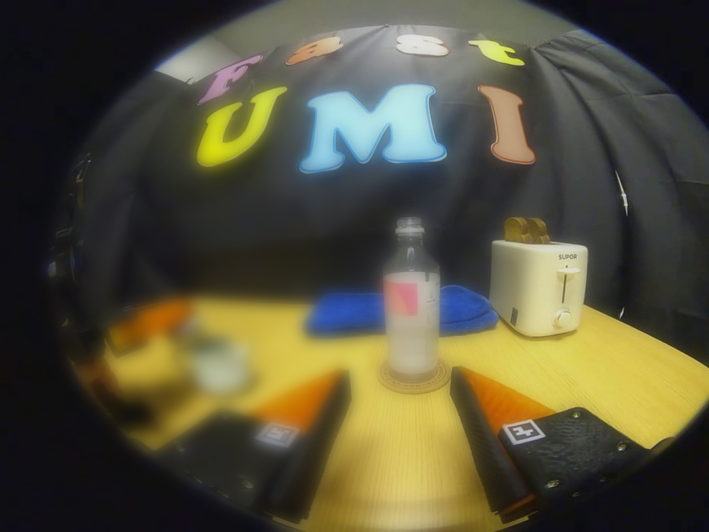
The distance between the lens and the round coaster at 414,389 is 8.7 in.
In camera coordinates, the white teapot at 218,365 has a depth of 8.3 in.
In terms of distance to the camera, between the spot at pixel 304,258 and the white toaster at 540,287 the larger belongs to the spot at pixel 304,258.
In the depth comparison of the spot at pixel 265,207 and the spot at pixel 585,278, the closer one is the spot at pixel 585,278.
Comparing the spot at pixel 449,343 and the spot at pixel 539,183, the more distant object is the spot at pixel 539,183.
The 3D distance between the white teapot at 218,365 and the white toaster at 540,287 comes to 17.2 in.
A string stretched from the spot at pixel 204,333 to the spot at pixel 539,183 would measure 36.2 in.
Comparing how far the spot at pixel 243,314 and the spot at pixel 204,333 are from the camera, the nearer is the spot at pixel 204,333.
